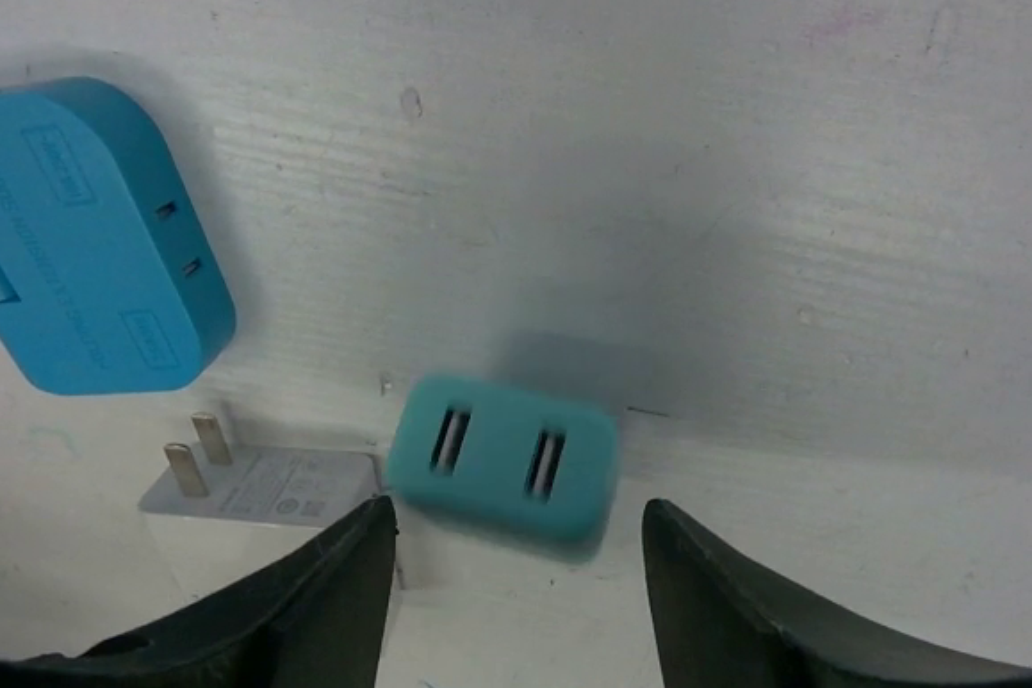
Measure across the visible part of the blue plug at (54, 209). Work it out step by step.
Actual size ≈ 6.4 cm
Edges: (5, 92), (131, 391)
Size in pixels = √((131 - 5)² + (391 - 92)²) = 324 px
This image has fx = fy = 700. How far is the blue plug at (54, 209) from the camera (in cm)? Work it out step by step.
Depth = focal length · actual size / size in pixels = 700 · 6.4 / 324 = 13.8 cm
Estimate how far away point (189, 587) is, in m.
0.184
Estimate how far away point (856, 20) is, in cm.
11.1
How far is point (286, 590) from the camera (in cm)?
9.3
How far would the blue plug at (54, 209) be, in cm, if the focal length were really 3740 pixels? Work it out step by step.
Depth = focal length · actual size / size in pixels = 3740 · 6.4 / 324 = 73.9 cm
